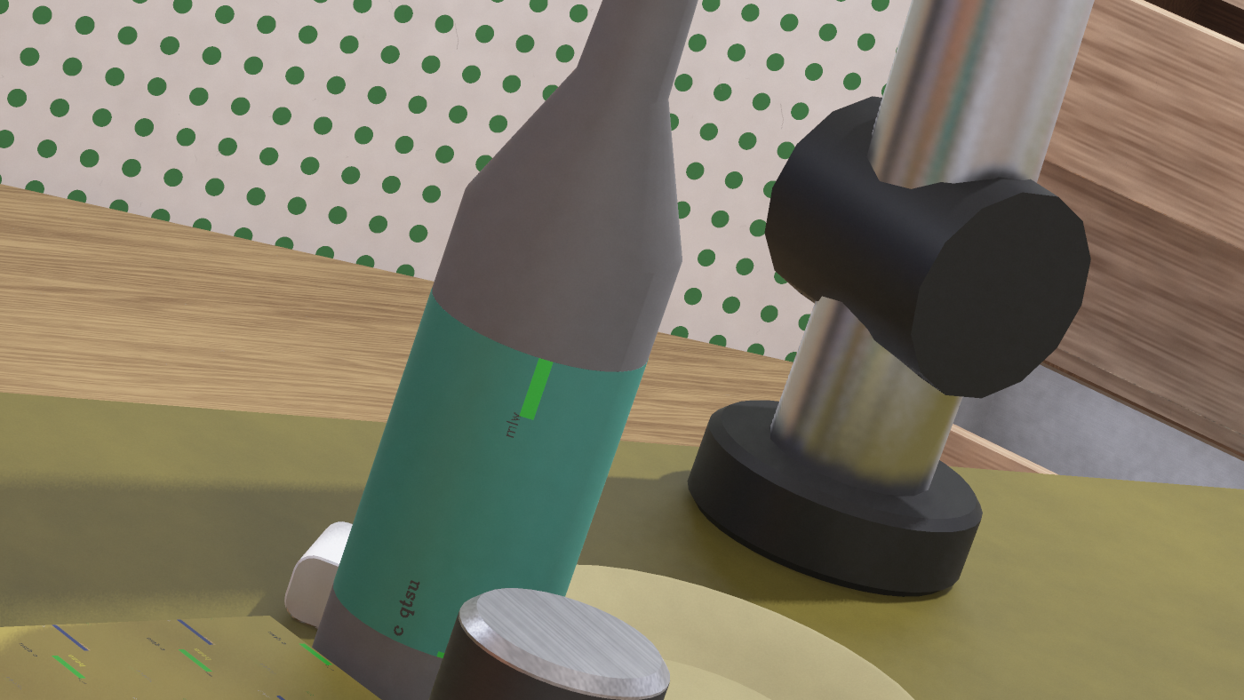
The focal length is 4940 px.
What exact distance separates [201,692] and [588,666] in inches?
7.47

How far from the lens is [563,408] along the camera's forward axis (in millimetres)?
1620

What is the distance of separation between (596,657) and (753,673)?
14.73 inches

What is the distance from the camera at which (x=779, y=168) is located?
443.5 cm

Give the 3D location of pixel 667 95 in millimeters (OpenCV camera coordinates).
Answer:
(15, -83, 1619)

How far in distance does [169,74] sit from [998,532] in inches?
87.97

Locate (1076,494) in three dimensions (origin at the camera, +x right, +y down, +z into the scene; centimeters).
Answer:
(20.2, 6.4, 219.0)

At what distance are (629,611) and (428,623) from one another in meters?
0.196

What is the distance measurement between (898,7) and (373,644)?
2.806 metres

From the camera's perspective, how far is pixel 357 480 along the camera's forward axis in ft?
6.241

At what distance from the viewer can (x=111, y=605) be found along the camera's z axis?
1.702 m

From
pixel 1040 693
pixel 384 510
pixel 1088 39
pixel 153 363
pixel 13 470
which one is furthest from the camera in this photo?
pixel 153 363

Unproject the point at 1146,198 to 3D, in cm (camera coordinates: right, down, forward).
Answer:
(33.0, -9.5, 310.9)

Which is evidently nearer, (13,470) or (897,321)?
(13,470)

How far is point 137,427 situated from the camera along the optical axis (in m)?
1.877

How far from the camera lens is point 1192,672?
2.012 metres

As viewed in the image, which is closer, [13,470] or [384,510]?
[384,510]

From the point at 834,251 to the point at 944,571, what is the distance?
13.9 centimetres

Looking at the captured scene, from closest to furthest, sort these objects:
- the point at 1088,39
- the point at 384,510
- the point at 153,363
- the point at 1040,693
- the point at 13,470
1. the point at 384,510
2. the point at 13,470
3. the point at 1040,693
4. the point at 1088,39
5. the point at 153,363

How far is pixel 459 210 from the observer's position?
1633 millimetres

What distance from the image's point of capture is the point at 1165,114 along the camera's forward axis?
309.6 cm

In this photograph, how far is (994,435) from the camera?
336.4 cm

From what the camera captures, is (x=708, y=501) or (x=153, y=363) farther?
(x=153, y=363)
